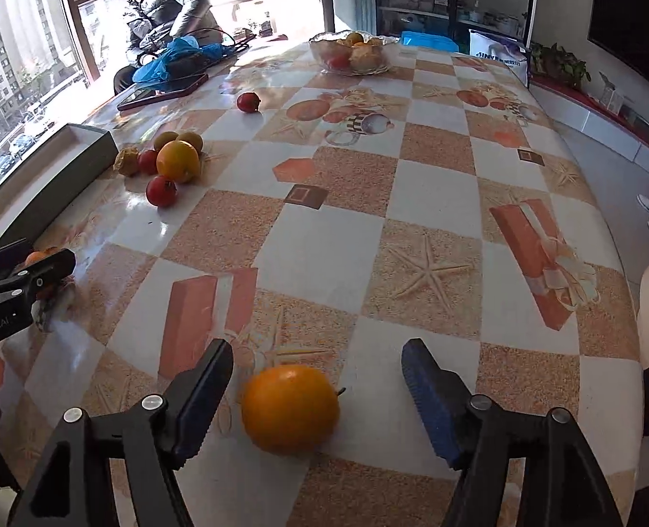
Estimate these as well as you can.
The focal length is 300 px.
Is the camera more than 38 centimetres away from the spot at (555,205)? Answer: Nope.
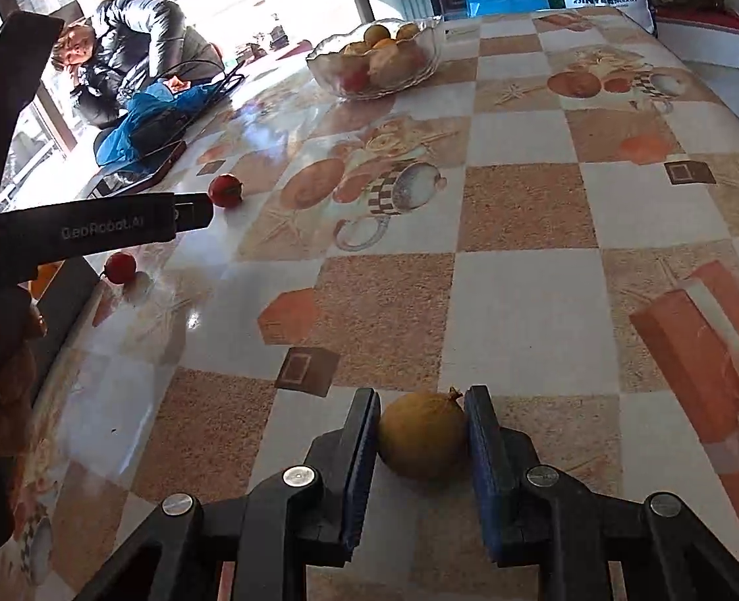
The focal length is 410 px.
Is the camera more than 6.2 centimetres away from the spot at (451,333)? Answer: Yep.
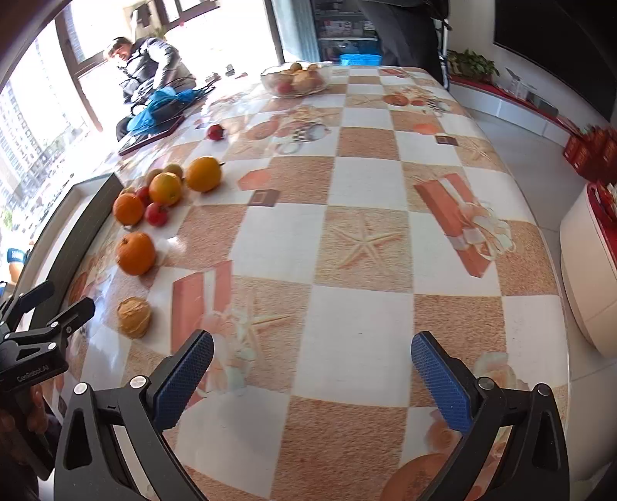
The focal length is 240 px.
Is the camera more than 6 centimetres away from the spot at (336,274)? Answer: Yep.
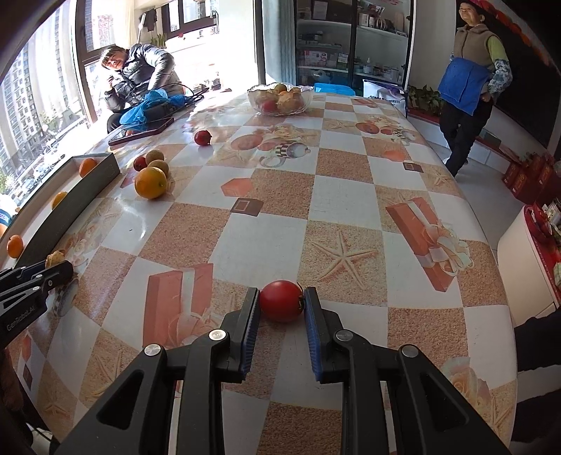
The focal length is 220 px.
Is the camera more than 20 centimetres away from the spot at (398,280)? Answer: Nope.
